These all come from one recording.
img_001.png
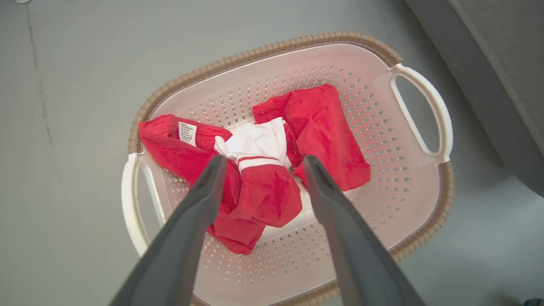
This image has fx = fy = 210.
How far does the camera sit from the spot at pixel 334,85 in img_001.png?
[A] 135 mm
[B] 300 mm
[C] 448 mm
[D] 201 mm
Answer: B
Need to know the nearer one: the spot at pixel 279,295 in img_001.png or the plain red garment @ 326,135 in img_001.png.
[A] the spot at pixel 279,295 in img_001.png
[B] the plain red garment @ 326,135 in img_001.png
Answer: A
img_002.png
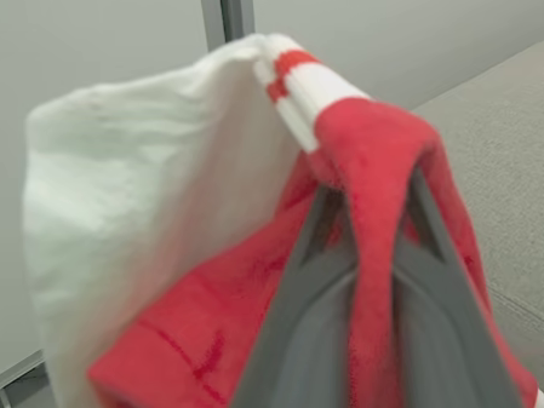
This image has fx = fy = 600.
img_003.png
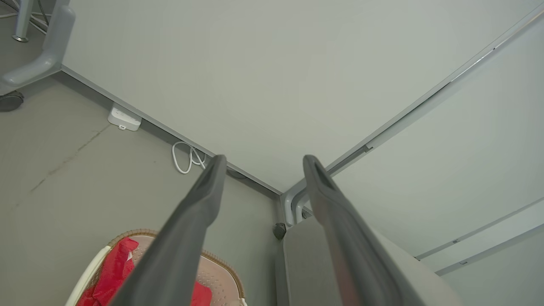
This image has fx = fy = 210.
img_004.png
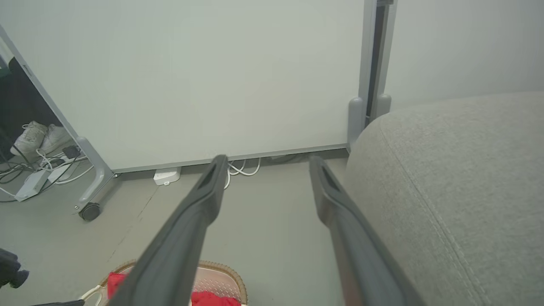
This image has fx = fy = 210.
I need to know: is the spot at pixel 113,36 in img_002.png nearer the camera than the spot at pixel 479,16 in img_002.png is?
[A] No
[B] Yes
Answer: B
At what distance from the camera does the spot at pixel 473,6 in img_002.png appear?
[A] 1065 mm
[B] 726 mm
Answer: A
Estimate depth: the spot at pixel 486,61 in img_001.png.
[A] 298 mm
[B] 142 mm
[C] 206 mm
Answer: A
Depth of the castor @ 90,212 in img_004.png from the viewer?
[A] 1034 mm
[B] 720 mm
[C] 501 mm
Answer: B
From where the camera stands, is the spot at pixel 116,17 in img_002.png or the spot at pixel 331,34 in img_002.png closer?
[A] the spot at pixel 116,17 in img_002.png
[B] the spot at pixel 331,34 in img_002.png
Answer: A
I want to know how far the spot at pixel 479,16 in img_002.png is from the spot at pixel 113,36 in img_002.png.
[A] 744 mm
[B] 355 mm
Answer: A
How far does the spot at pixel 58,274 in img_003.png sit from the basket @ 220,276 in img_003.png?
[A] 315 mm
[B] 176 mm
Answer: A
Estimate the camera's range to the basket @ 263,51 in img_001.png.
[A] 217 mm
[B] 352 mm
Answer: A
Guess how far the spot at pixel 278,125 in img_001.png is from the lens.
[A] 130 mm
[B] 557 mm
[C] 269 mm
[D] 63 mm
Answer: C
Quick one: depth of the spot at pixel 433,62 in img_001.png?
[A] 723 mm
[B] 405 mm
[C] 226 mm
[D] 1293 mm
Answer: B
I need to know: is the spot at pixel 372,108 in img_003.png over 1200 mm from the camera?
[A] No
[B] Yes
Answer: A
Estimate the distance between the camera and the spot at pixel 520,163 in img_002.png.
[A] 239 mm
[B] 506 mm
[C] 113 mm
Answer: B
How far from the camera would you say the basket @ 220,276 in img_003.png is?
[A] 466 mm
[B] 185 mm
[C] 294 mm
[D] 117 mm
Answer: A
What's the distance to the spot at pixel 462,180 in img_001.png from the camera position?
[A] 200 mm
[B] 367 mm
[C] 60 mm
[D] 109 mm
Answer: B
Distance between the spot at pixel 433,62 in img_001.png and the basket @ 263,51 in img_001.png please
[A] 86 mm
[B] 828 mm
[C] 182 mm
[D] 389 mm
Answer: D
